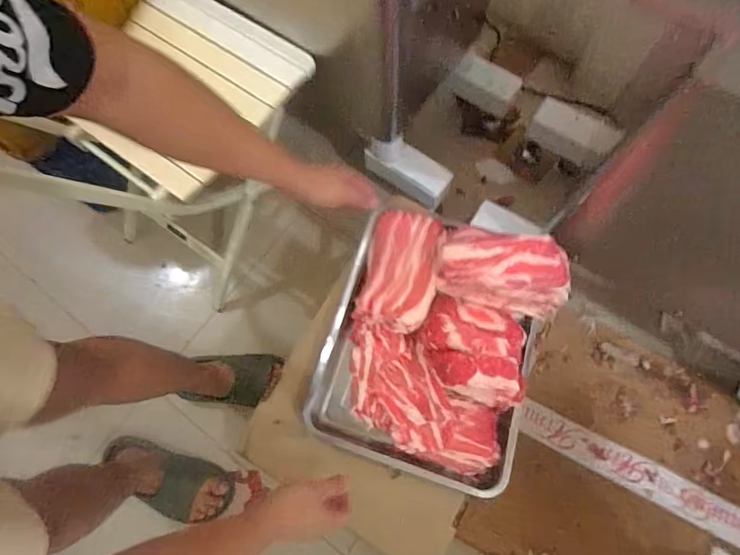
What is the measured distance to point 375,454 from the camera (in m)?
0.754

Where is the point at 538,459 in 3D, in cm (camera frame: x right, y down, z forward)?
(38.2, 41.1, 105.0)

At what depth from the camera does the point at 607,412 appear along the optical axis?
108.7cm

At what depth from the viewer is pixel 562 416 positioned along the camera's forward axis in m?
1.091

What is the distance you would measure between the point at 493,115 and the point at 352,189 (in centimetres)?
78.9

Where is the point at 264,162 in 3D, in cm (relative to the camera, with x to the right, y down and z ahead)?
(-12.7, -13.8, 52.9)

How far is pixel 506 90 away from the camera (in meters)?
1.154

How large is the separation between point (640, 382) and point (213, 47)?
48.09 inches

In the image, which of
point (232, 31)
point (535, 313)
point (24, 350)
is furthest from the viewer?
point (232, 31)

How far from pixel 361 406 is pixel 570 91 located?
49.83 inches

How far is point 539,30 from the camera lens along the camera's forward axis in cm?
133.6

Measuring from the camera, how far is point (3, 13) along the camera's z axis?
10.34 inches

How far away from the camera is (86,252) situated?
1222 mm

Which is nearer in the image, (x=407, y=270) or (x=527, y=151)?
(x=407, y=270)

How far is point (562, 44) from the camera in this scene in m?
1.348

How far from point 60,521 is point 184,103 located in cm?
60.9

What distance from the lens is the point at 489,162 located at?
4.186 feet

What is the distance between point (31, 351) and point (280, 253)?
651 mm

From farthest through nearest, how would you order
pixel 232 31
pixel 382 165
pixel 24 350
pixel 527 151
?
pixel 527 151 > pixel 382 165 > pixel 232 31 > pixel 24 350

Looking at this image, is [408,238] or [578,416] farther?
[578,416]

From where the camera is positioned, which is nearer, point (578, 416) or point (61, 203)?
point (578, 416)

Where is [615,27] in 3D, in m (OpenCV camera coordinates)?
(0.698, -0.711, 1.239)

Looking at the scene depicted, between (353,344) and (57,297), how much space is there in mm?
859
